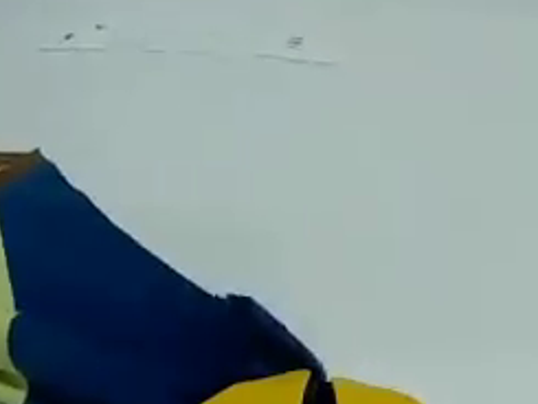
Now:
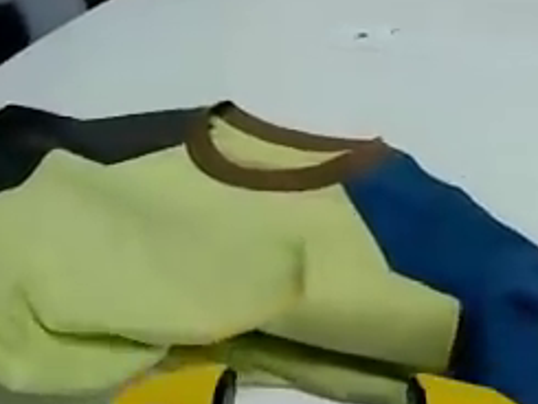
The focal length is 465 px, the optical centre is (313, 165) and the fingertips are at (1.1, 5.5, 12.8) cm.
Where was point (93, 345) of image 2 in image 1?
out of view
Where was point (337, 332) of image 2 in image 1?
out of view
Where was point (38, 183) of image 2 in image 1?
out of view
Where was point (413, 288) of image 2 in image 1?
[4, 295]
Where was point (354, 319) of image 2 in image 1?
out of view
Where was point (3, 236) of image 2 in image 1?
out of view
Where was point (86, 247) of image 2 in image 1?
out of view
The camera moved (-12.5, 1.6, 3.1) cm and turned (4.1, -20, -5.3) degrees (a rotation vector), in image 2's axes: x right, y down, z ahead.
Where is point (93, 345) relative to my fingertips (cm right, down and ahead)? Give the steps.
Match in image 1: out of view, so can't triangulate
Depth by eye ≈ 17.2 cm
Right of the camera ≈ -9.4 cm
Down from the camera ≈ 7.7 cm
From the fingertips = (right, down, depth) - fingertips = (-9.4, 7.7, 17.2) - (1.1, 5.5, 12.8) = (-10.5, 2.2, 4.4) cm
If I closed now, would that point be between the fingertips? no
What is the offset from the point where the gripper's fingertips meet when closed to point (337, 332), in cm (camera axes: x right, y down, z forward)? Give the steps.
Match in image 1: out of view, so can't triangulate
Depth by eye ≈ 16.1 cm
Right of the camera ≈ 0.9 cm
Down from the camera ≈ 6.1 cm
From the fingertips = (right, down, depth) - fingertips = (0.9, 6.1, 16.1) - (1.1, 5.5, 12.8) = (-0.2, 0.6, 3.3) cm
If I closed now, would that point be between the fingertips? no
